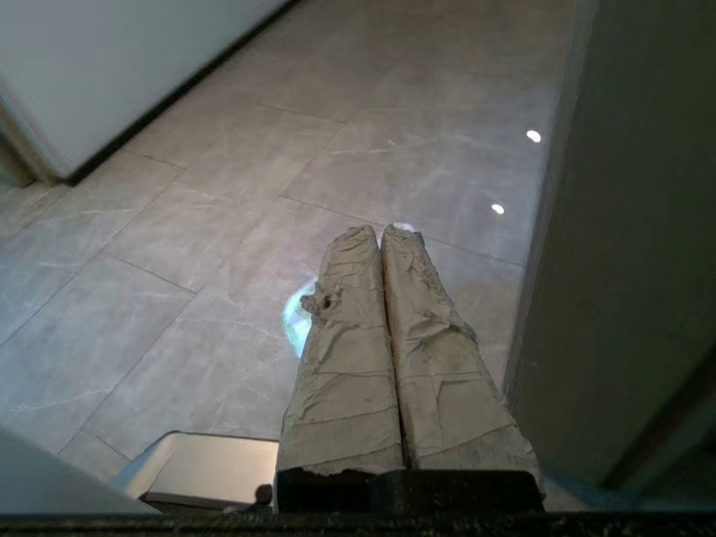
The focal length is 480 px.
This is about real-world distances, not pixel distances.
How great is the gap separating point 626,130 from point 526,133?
1195 mm

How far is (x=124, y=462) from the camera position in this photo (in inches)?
38.75

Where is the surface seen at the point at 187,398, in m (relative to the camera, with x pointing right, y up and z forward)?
(-0.384, -0.292, 1.063)

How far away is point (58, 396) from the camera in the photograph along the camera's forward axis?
43.64 inches

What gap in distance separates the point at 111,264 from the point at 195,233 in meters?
0.258

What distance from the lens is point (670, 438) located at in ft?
2.194

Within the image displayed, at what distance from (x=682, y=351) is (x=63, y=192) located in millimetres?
1799

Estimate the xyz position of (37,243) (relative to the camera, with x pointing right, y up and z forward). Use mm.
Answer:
(-1022, 80, 1480)

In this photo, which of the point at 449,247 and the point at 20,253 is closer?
the point at 449,247

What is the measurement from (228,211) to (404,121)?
2.144 feet

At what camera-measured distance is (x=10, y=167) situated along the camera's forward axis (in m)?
1.608

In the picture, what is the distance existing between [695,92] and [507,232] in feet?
3.034

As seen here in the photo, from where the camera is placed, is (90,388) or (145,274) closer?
(90,388)

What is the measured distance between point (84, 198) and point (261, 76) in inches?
33.36

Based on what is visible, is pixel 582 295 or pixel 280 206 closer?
pixel 582 295

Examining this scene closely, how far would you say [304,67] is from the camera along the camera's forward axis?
6.409 ft

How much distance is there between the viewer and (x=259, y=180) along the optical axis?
153.4cm

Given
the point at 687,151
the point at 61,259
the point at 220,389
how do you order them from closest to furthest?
the point at 687,151 → the point at 220,389 → the point at 61,259

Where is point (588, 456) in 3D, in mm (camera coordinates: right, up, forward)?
(374, -306, 797)

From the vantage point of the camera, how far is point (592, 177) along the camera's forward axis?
0.423 m

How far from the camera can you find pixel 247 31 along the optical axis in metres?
2.155

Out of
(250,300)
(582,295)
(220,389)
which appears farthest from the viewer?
(250,300)

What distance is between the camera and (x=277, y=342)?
1127mm
